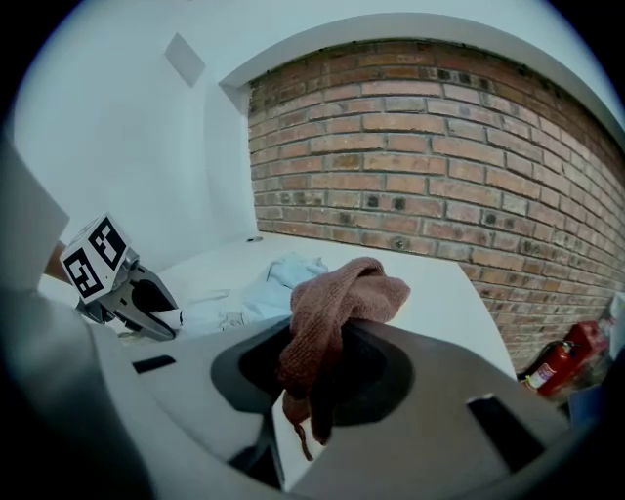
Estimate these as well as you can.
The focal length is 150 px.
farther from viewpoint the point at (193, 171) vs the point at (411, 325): The point at (193, 171).
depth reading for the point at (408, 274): 32 cm.
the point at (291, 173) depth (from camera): 51 cm.
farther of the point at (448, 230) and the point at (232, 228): The point at (232, 228).
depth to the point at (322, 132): 41 cm.
